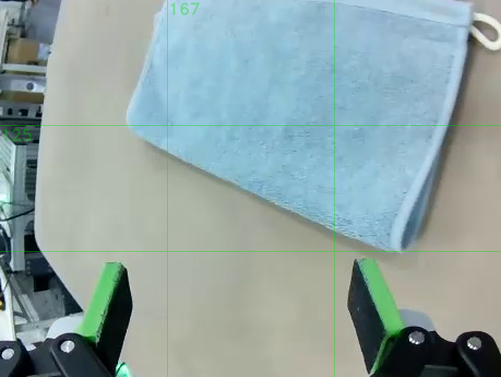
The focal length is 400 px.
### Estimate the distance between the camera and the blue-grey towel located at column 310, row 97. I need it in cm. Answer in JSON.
{"answer_cm": 29.7}

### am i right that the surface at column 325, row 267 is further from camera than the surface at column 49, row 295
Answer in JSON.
{"answer": false}

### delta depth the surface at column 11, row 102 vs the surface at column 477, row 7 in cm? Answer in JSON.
{"answer_cm": 260.5}

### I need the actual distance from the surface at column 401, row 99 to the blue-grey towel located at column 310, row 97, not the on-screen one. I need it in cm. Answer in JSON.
{"answer_cm": 7.5}

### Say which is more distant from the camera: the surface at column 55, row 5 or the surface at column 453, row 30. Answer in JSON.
{"answer": "surface at column 55, row 5"}

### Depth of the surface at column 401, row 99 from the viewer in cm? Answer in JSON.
{"answer_cm": 24.7}

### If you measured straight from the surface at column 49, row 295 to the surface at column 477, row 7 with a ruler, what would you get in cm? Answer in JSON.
{"answer_cm": 241.9}

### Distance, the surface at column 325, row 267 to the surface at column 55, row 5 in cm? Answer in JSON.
{"answer_cm": 396.3}

